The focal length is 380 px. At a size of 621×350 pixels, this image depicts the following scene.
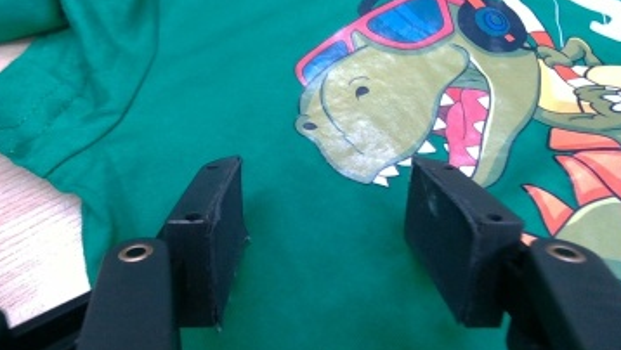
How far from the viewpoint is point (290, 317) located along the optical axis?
3.74 inches

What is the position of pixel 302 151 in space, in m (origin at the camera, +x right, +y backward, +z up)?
(-0.003, -0.118, 0.007)

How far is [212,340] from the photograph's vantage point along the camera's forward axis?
3.27 inches

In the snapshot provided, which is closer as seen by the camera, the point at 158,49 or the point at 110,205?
the point at 110,205

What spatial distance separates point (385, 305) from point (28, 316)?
9.1 centimetres

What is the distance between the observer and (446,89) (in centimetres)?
13.6

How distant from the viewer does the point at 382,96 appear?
0.431 feet

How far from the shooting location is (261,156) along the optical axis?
0.379 ft

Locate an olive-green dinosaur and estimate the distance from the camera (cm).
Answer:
(394,122), 12.7 cm

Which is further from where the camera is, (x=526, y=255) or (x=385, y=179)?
(x=385, y=179)

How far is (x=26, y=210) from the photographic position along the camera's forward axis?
4.11 inches

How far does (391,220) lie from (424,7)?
0.316 feet

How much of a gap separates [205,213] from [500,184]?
91 mm

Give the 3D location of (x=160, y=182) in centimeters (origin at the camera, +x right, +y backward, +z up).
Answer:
(-4.2, -10.3, -0.2)

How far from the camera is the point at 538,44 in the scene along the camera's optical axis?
0.494ft

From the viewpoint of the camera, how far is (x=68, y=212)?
10.5 cm

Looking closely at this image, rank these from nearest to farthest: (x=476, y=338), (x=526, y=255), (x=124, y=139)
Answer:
(x=526, y=255) < (x=476, y=338) < (x=124, y=139)

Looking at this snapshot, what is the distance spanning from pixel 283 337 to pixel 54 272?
63mm
